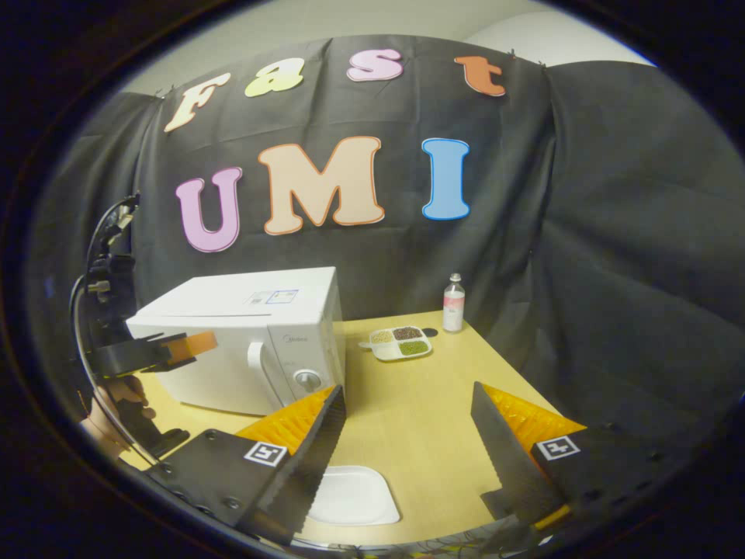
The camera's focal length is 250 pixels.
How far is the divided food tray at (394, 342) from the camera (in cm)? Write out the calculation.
True span ≈ 17.9 cm
Opposite edges: (362, 347), (427, 339)
Span in the image = √((427 − 362)² + (347 − 339)²) = 65 px
Distance = focal length × true span / span in the image = 250 × 17.9 / 65 = 68.8 cm
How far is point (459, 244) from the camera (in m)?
0.795
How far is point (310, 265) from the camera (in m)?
0.728
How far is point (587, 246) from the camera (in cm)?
63.0
